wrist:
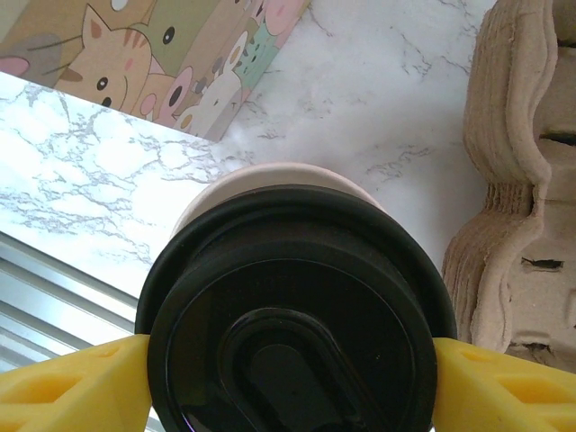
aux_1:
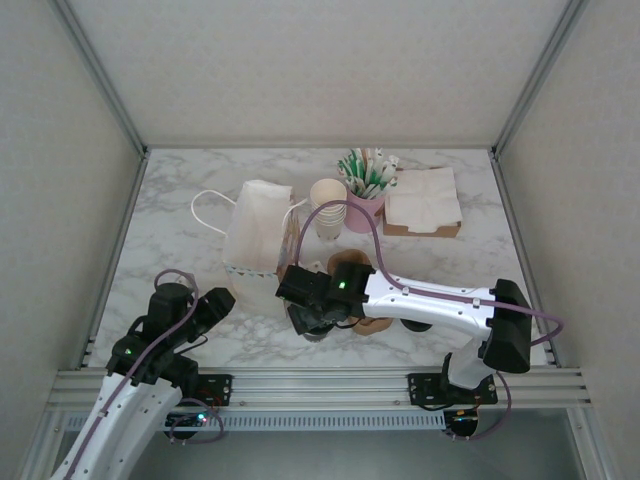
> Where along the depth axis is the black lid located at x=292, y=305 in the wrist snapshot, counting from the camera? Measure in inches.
The black lid located at x=292, y=305 in the wrist snapshot appears at a camera distance of 3.2 inches.
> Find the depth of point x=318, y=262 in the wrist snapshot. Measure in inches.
From where the picture was taken, point x=318, y=262 in the wrist snapshot is about 3.1 inches away.
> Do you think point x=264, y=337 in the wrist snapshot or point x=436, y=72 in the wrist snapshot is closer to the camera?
Between point x=264, y=337 in the wrist snapshot and point x=436, y=72 in the wrist snapshot, the lens is nearest to point x=264, y=337 in the wrist snapshot.
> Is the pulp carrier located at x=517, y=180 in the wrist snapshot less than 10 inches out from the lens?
Yes.
